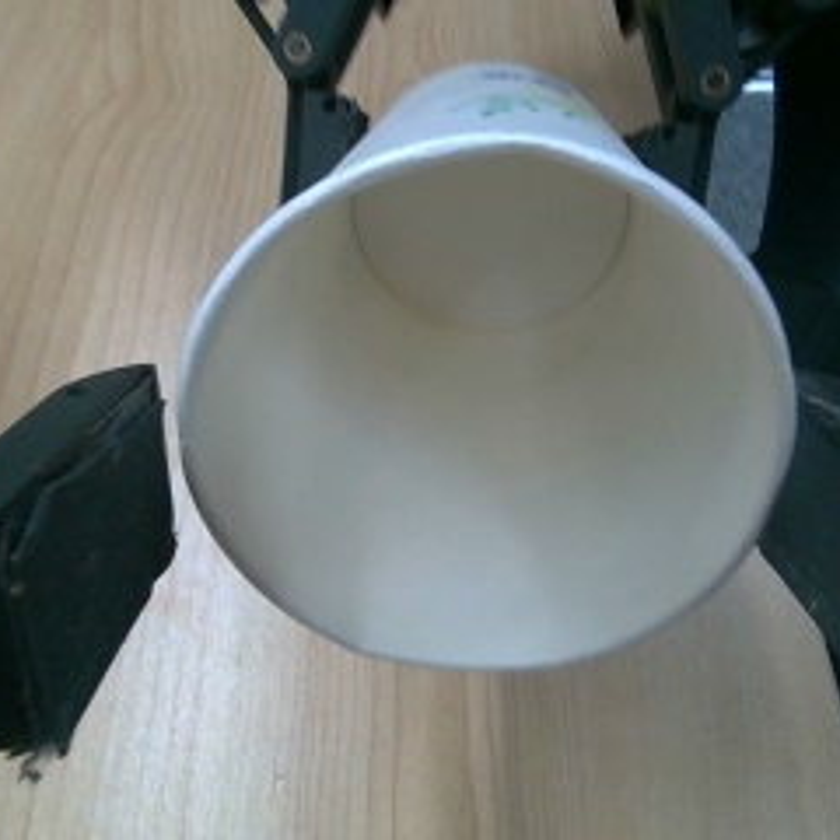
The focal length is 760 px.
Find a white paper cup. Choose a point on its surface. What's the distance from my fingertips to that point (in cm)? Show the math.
Where the fingertips would meet: at (484, 433), depth ≈ 11.2 cm
White paper cup: at (484, 383), depth ≈ 13.2 cm
Ahead = object depth - fingertip depth = 13.2 - 11.2 = 2.0 cm
Right of the fingertips ≈ 0.2 cm
Down from the fingertips ≈ -0.8 cm
Total distance = √(ahead² + right² + down²) = √(2.0² + 0.2² + (-0.8)²) = 2.2 cm
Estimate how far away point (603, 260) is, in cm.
13.4
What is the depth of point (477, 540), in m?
0.103
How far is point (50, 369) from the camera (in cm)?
23.9
